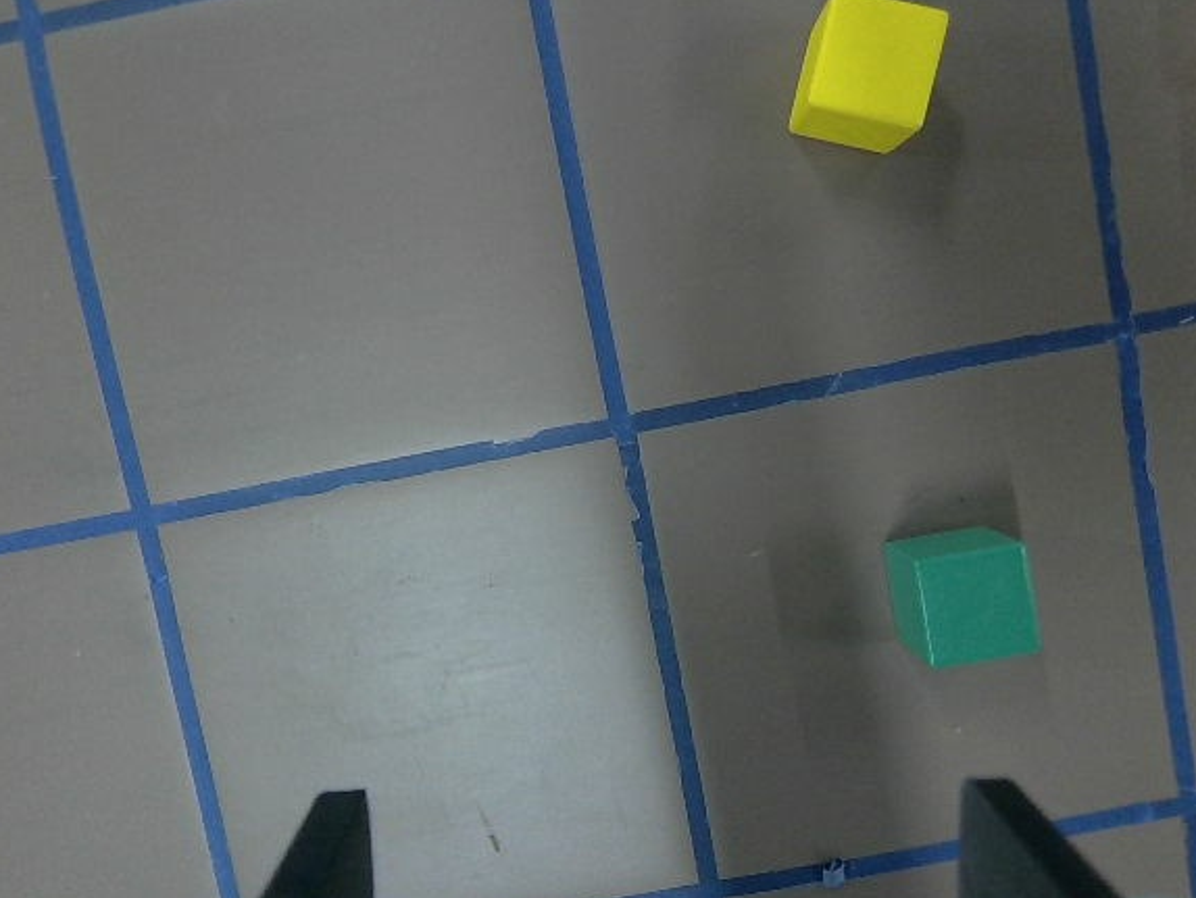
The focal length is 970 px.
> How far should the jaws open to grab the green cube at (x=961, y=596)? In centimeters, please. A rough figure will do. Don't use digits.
six centimetres
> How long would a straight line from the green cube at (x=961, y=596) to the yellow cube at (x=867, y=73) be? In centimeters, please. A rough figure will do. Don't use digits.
twenty-three centimetres
